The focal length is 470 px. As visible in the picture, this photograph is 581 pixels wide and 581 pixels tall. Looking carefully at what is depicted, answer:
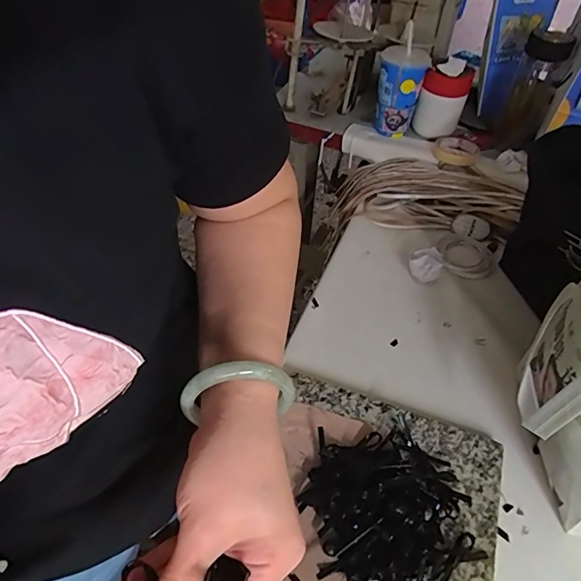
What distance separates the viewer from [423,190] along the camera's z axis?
89.2 cm

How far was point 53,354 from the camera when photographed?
0.636ft

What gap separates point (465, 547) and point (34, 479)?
42.0 cm

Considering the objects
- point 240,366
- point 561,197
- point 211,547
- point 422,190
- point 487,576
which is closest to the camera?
point 211,547

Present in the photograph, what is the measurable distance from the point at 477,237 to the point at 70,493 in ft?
2.481

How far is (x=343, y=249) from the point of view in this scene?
33.36 inches

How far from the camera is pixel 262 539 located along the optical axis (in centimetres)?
23.1

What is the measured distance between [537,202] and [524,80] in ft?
0.948

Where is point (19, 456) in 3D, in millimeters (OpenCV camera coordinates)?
(-127, 78, 220)

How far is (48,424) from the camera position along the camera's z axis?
20.5cm

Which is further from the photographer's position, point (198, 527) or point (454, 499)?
point (454, 499)

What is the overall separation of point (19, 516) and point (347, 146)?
901 mm

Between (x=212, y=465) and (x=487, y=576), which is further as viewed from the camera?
(x=487, y=576)

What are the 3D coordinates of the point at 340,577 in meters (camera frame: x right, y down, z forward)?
(0.050, 0.287, 0.469)

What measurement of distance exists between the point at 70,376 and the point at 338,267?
0.640 meters

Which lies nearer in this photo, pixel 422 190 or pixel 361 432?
pixel 361 432

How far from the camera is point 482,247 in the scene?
0.822m

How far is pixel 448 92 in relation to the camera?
36.28 inches

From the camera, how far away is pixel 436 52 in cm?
102.7

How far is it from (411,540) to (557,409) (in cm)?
19.3

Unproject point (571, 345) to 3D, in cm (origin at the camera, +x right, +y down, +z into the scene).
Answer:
(25.6, 5.0, 42.3)

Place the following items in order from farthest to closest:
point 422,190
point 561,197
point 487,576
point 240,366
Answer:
1. point 422,190
2. point 561,197
3. point 487,576
4. point 240,366

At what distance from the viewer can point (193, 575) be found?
0.731ft
